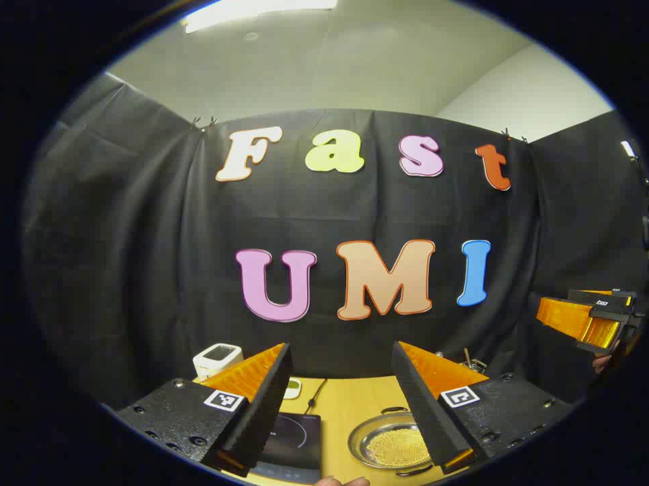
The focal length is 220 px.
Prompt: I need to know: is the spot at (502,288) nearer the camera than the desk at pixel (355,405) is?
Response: no

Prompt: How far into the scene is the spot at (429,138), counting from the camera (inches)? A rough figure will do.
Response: The camera sees the spot at (429,138) at a depth of 29 inches.

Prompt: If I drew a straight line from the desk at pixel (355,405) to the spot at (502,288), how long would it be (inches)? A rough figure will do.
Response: Straight-line distance, the desk at pixel (355,405) to the spot at (502,288): 30 inches.

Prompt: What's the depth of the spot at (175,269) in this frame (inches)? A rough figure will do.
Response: Looking through the camera, the spot at (175,269) is about 29 inches away.

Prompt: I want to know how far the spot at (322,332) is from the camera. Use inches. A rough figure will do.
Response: Relative to the camera, the spot at (322,332) sits at a depth of 27 inches.

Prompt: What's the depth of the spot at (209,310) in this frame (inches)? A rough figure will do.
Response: From the lens, the spot at (209,310) is about 29 inches away.

